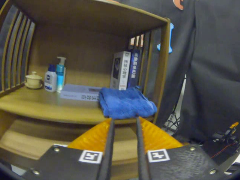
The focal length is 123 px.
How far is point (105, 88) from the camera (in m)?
0.463
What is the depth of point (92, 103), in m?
0.447
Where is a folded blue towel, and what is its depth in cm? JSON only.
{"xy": [126, 103], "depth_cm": 35.8}
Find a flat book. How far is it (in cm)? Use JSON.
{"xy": [80, 92], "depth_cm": 48.1}
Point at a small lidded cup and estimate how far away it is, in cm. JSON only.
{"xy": [33, 80], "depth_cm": 43.2}
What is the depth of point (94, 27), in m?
0.539
